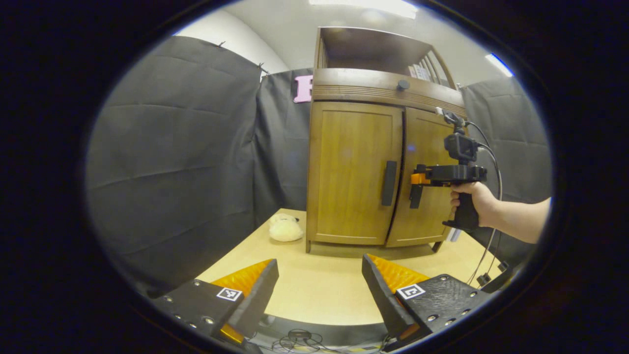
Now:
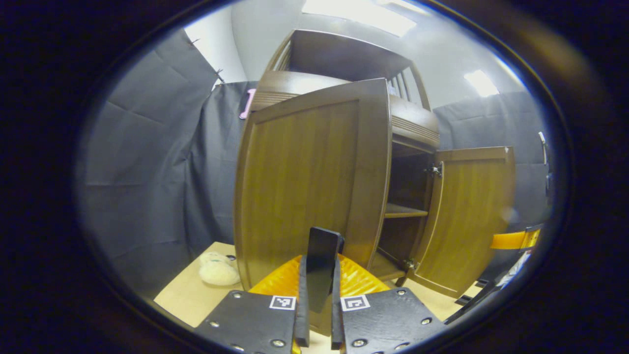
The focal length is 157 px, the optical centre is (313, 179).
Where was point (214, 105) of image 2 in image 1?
[267, 93]
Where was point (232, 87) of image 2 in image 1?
[279, 77]
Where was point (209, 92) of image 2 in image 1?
[258, 83]
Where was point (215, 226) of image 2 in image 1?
[281, 194]
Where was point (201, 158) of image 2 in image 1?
[265, 138]
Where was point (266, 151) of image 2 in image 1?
[332, 123]
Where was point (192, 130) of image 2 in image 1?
[253, 116]
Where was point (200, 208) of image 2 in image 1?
[268, 179]
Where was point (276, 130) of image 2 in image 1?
[337, 111]
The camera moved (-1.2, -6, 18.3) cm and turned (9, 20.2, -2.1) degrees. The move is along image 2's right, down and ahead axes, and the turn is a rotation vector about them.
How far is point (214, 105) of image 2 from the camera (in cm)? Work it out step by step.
Match in image 1: (267, 93)
Lens distortion: too large to triangulate
Depth by eye ≈ 100.6 cm
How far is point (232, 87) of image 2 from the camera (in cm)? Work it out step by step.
Match in image 1: (279, 77)
Lens distortion: too large to triangulate
Depth by eye ≈ 106.9 cm
